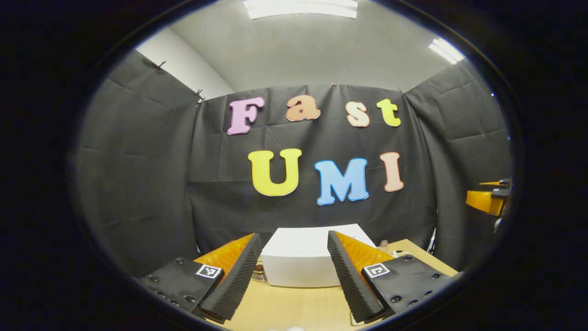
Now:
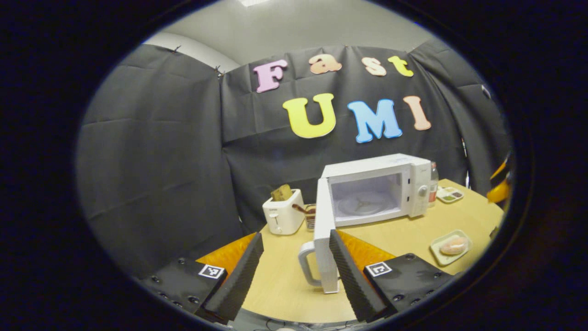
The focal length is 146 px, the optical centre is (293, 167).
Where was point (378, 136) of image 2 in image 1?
[341, 199]
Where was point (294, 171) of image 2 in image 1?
[252, 223]
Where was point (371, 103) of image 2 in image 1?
[341, 163]
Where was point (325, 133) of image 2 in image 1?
[286, 193]
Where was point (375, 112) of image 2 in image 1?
[343, 173]
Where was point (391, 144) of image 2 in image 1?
[354, 206]
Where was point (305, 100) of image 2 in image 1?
[271, 154]
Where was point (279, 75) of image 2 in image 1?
[252, 117]
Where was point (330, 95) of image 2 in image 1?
[299, 152]
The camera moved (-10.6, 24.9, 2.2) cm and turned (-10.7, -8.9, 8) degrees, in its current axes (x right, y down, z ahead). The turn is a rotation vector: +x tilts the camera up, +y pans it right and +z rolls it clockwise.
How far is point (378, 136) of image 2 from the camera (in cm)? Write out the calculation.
In image 1: (341, 199)
Lens distortion: too large to triangulate
Depth ~ 87.1 cm
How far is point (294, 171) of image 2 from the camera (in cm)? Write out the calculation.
In image 1: (252, 223)
Lens distortion: too large to triangulate
Depth ~ 95.5 cm
